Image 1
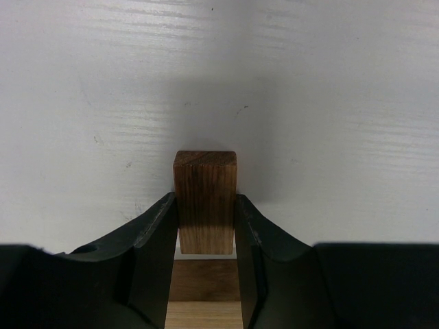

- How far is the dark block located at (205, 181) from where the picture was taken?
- 126 millimeters
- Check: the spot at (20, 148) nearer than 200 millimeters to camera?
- yes
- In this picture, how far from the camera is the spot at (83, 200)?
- 152 millimeters
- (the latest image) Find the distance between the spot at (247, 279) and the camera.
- 86 millimeters
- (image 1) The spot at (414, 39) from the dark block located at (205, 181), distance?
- 105 millimeters
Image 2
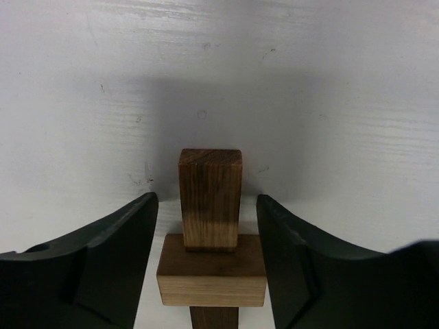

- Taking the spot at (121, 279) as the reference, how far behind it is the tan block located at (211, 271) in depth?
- 45 millimeters
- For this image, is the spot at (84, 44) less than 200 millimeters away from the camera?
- yes
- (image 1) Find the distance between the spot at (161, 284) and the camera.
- 104 millimeters
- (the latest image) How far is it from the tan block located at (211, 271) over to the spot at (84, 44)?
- 122 millimeters
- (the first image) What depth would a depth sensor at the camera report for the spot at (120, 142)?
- 133 millimeters
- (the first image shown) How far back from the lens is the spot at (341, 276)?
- 32 millimeters
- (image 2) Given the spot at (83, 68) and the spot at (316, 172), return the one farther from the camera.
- the spot at (316, 172)
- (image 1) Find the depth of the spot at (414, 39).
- 107 millimeters
